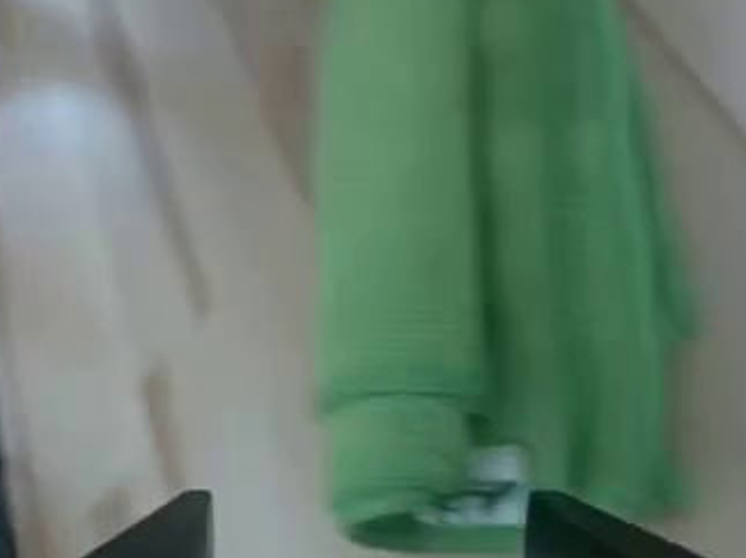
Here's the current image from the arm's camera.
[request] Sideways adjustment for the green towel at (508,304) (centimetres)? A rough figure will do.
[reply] 3 cm to the right
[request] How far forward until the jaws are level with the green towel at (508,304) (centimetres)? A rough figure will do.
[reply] 5 cm
